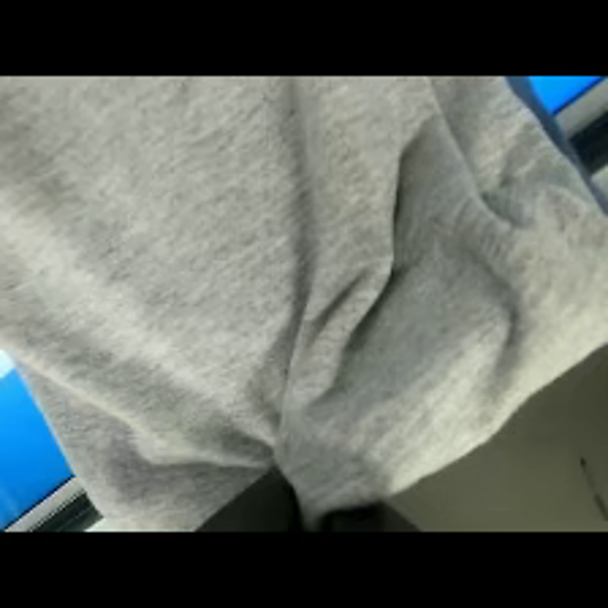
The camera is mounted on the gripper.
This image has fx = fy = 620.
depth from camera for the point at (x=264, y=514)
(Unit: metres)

I'd estimate 0.122 metres.

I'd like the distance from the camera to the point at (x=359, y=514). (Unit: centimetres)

Around 12.3 centimetres.

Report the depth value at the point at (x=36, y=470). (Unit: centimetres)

I'd say 49.0 centimetres.

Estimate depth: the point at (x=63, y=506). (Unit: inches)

The depth is 19.9 inches.

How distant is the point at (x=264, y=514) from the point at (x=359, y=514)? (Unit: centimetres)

My estimate is 1.9 centimetres.

